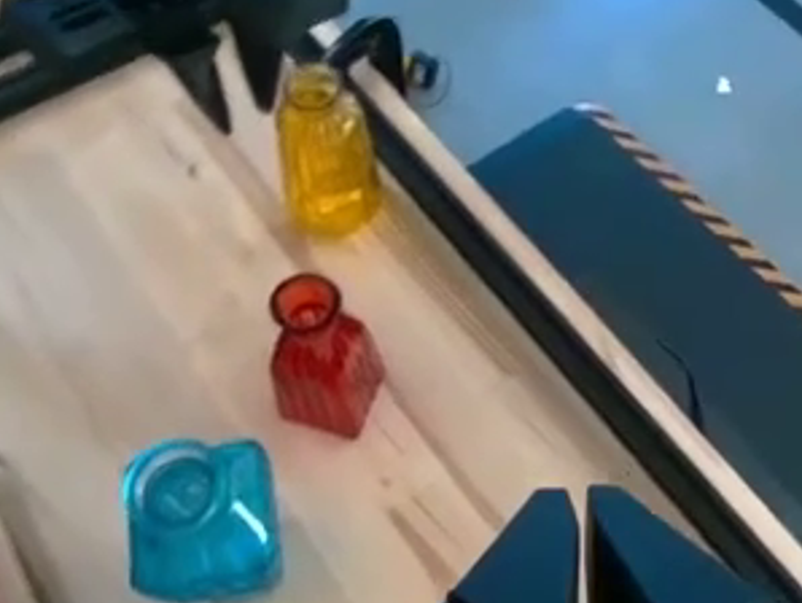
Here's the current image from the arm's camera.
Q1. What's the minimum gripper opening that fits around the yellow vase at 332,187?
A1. 5.5 centimetres

